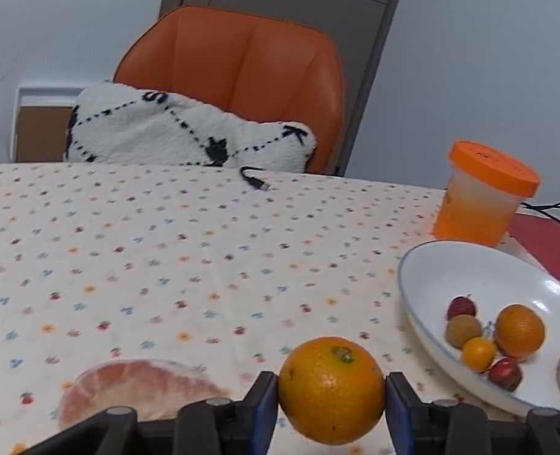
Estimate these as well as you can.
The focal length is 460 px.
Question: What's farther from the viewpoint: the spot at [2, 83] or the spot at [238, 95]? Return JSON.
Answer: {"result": "spot at [2, 83]"}

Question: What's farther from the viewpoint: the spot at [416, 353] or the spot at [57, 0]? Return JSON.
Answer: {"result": "spot at [57, 0]"}

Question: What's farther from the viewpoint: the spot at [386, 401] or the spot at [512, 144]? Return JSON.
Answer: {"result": "spot at [512, 144]"}

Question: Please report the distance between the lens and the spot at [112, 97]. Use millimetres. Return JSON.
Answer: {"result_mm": 776}

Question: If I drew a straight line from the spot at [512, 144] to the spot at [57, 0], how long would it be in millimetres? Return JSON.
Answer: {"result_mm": 1494}

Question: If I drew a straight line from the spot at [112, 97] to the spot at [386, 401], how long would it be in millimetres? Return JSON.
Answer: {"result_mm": 788}

